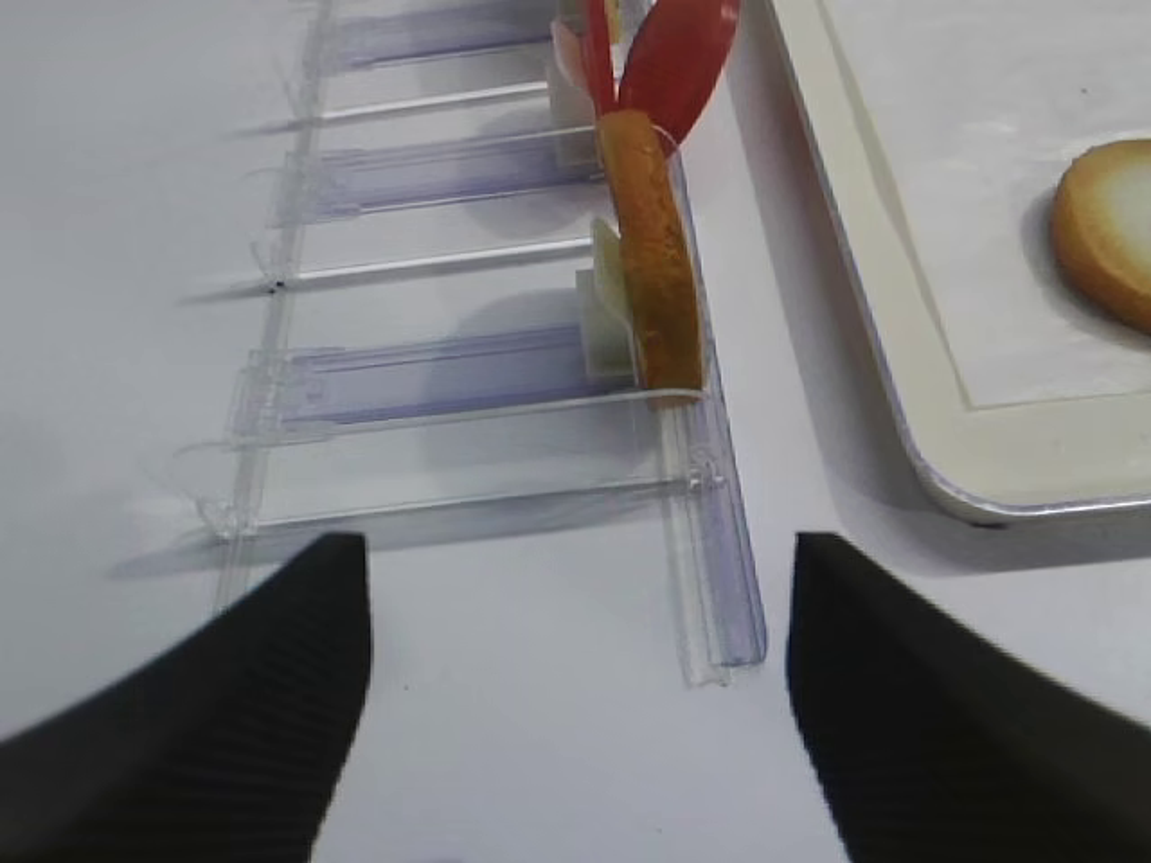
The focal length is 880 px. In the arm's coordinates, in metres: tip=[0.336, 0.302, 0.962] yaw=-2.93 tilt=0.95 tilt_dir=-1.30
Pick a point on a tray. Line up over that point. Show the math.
Tray: pixel (1072, 457)
Where the gripper would land: (631, 790)
Gap right in the image ~ 0.153 m
Gap up in the image ~ 0.098 m
Image right, in the arm's axes = (cos(yaw), sin(yaw)) = (cos(-2.93), sin(-2.93)) = (-0.978, -0.210)
Image up, in the arm's axes = (-sin(yaw), cos(yaw)) = (0.210, -0.978)
Move = gap right * image right + gap up * image up = 0.153 * (-0.978, -0.210) + 0.098 * (0.210, -0.978) = (-0.129, -0.128) m
Target = tip + move = (0.336, 0.302) + (-0.129, -0.128) = (0.207, 0.174) m
Length of the move = sqrt((-0.129)**2 + (-0.128)**2) = 0.182 m
Already lined up (within 0.02 m)? 0.182 >= 0.02, so no
